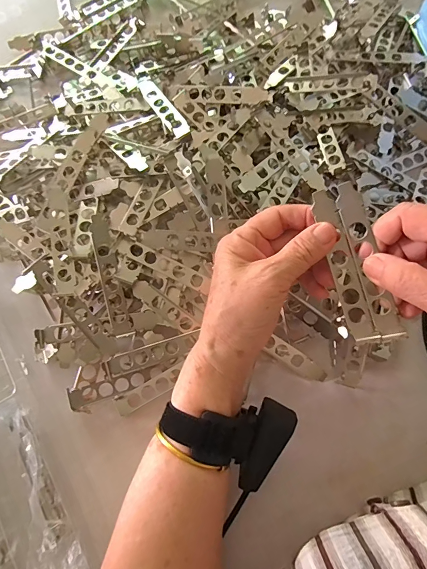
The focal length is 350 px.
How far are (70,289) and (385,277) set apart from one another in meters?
0.273

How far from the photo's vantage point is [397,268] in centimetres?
24.0

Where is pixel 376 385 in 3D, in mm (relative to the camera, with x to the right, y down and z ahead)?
(164, 101, 352)

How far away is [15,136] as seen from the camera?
0.426m

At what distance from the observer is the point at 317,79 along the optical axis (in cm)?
40.9

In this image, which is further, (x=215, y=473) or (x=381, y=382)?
(x=381, y=382)

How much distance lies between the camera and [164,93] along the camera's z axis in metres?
0.411

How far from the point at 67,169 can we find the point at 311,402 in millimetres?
347

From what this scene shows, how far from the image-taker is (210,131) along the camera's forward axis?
1.257 ft

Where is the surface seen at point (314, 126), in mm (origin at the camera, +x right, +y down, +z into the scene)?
(114, -180, 398)

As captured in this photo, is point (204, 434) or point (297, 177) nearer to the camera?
point (204, 434)

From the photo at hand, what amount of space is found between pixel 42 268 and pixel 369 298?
295 millimetres

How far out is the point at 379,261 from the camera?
0.252 m

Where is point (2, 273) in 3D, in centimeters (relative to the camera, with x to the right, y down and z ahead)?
(-23.8, -1.2, 39.6)

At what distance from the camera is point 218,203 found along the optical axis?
1.148 ft

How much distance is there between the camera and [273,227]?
277 millimetres

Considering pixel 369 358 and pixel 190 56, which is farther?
pixel 190 56

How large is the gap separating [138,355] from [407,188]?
35.0cm

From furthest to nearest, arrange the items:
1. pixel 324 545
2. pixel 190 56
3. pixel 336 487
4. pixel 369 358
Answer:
pixel 190 56, pixel 369 358, pixel 336 487, pixel 324 545

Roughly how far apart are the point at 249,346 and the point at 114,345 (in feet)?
0.509

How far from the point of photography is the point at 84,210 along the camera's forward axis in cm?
36.1

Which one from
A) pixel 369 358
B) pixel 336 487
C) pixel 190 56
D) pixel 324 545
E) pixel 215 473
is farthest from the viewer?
pixel 190 56

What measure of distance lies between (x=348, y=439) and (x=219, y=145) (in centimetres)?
32.4
